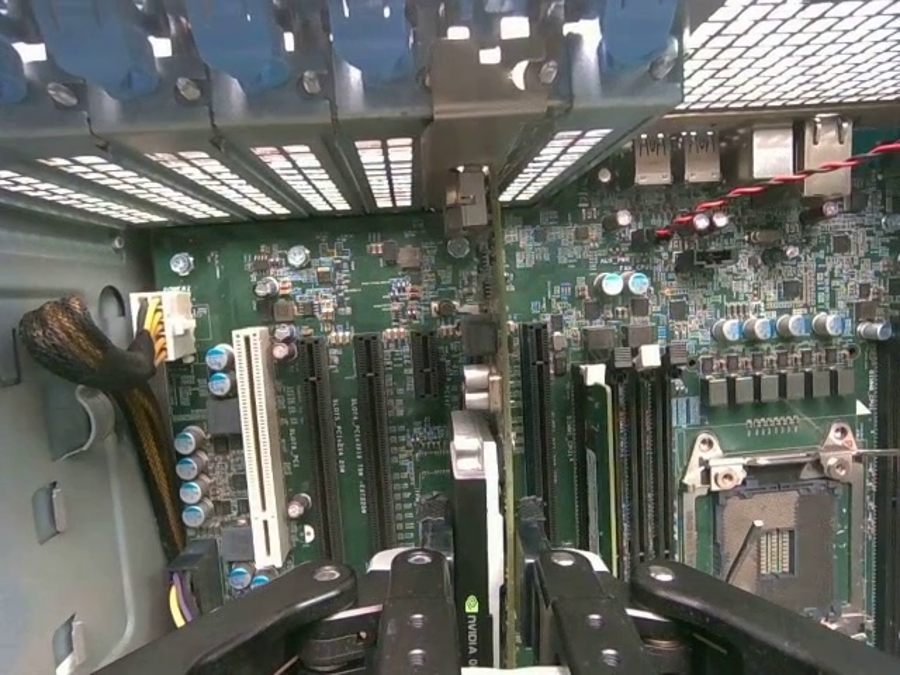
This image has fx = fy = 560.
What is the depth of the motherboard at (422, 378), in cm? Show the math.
Physical span ~ 27.6 cm
Endpoints: (172, 364), (877, 404)
Span in pixels = sqrt((877 - 172)**2 + (404 - 364)**2) = 706 px
Distance = focal length * physical span / span in pixels = 560 * 27.6 / 706 = 21.9 cm
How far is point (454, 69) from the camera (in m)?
0.094
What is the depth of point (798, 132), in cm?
18.3
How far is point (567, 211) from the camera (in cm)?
20.7
